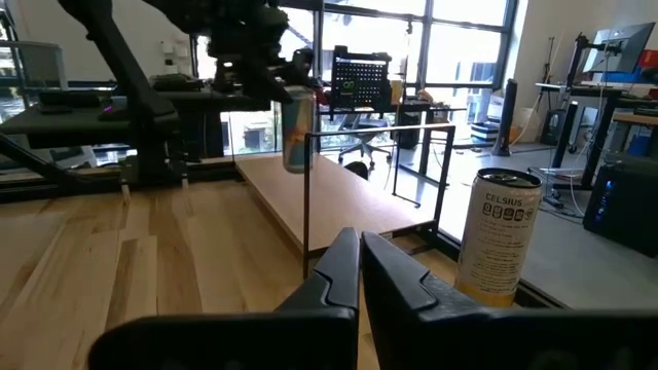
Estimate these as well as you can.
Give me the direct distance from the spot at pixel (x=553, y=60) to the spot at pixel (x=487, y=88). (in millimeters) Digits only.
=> 993
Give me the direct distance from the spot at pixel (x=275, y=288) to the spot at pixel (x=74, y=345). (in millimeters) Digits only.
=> 190
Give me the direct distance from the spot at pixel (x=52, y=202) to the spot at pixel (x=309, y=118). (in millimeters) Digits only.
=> 487
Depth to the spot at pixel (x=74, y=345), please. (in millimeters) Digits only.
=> 297
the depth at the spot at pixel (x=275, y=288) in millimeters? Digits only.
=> 387
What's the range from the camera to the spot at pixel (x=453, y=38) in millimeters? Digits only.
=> 4421
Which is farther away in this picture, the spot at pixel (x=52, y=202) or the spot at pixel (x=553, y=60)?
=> spot at pixel (x=553, y=60)
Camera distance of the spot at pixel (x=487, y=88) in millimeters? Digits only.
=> 4930
